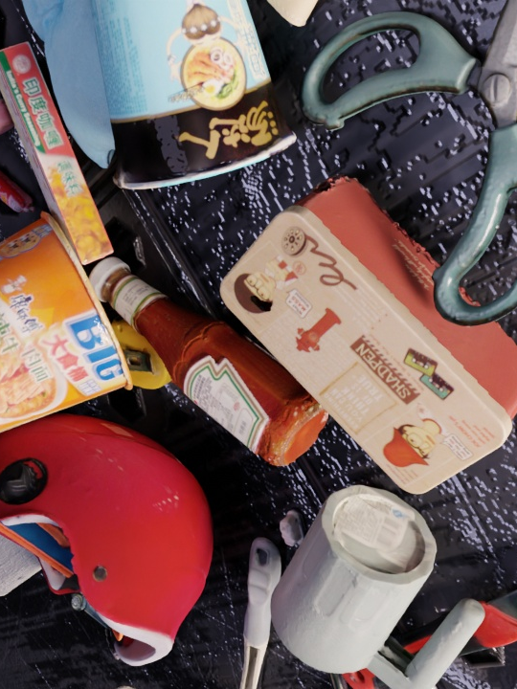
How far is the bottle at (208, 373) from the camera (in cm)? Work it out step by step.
Endpoints: (95, 265), (312, 447)
Actual size: about 20.0 cm
Size in pixels = sqrt((312 - 95)^2 + (447 - 265)^2) = 283 px
Focal length: about 880 px
Distance from the camera = focal length * actual size / size in pixels = 880 * 20.0 / 283 = 62.2 cm
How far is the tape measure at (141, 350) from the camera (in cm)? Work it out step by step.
Endpoints: (123, 320), (155, 389)
Actual size: about 6.0 cm
Size in pixels = sqrt((155 - 123)^2 + (389 - 320)^2) = 76 px
Distance from the camera = focal length * actual size / size in pixels = 880 * 6.0 / 76 = 69.5 cm
